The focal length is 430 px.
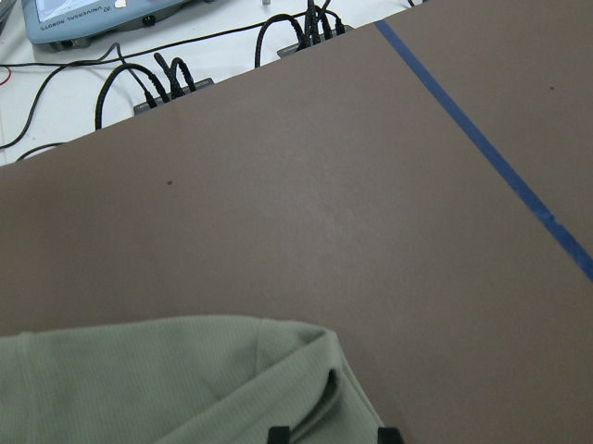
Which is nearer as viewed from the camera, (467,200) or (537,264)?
(537,264)

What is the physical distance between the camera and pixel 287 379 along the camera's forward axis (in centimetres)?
23.6

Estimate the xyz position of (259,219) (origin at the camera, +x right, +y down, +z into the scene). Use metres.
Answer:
(-0.026, -0.001, 0.292)

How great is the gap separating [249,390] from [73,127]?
1.331ft

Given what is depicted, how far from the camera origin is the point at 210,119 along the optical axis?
34.1 cm

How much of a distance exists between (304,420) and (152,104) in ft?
1.113

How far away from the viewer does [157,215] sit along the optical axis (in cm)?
30.2

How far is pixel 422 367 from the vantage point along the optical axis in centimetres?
23.8

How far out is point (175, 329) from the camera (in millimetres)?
260

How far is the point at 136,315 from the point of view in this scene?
0.878ft

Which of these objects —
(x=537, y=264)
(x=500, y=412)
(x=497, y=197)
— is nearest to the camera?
(x=500, y=412)

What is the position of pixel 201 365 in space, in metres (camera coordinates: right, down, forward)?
(-0.056, 0.085, 0.249)

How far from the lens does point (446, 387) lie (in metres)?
0.232

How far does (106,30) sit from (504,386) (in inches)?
23.22

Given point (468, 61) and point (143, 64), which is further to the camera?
point (143, 64)

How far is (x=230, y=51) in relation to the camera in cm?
51.7

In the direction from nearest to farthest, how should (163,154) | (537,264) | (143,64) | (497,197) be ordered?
(537,264) → (497,197) → (163,154) → (143,64)

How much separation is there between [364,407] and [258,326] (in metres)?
0.073

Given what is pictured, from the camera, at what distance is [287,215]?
11.49 inches

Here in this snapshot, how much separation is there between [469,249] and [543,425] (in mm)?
102

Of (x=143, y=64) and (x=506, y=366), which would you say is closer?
(x=506, y=366)

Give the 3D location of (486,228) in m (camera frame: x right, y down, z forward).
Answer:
(0.121, 0.005, 0.275)

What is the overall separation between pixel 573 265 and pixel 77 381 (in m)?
0.303
